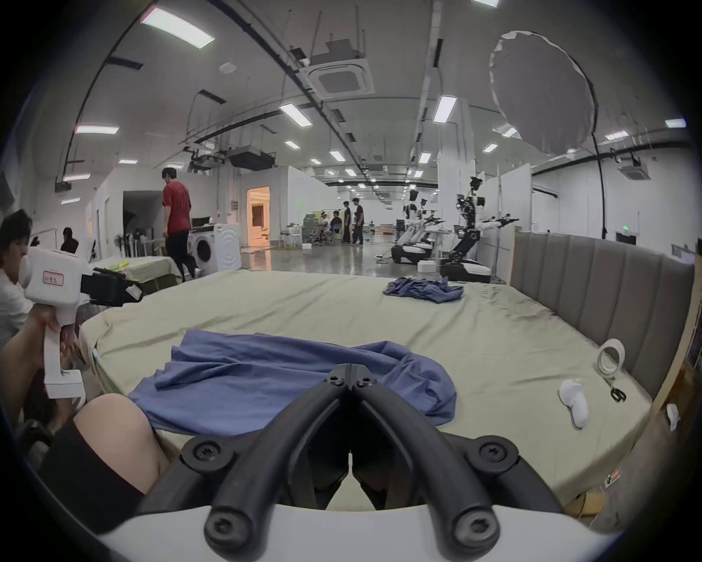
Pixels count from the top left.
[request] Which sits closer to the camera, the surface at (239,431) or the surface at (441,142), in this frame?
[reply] Of the two, the surface at (239,431) and the surface at (441,142), the one nearest the camera is the surface at (239,431).
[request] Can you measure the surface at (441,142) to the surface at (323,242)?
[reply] Straight-line distance, the surface at (441,142) to the surface at (323,242): 17.4 ft.
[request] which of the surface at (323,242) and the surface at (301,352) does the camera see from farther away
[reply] Of the surface at (323,242) and the surface at (301,352), the more distant from the viewpoint is the surface at (323,242).
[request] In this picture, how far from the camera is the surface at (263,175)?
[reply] The photo places the surface at (263,175) at a depth of 22.8 ft.
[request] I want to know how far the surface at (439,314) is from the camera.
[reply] The depth at the surface at (439,314) is 2.3 ft.
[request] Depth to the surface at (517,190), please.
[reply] Seen from the camera, the surface at (517,190) lies at a depth of 7.0 ft.
